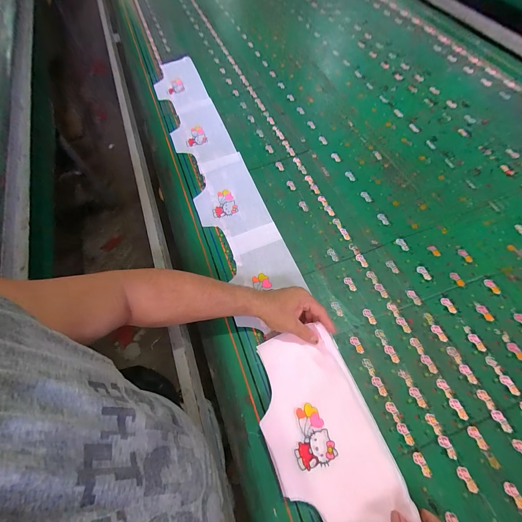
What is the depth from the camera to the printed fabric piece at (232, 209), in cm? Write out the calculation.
Opposite edges: (207, 161), (250, 250)
Actual size across the view ≈ 25.6 cm
Size in pixels = sqrt((250 - 207)^2 + (250 - 161)^2) = 99 px
Focal length ≈ 270 px
Depth = focal length * actual size / size in pixels = 270 * 25.6 / 99 = 69.8 cm
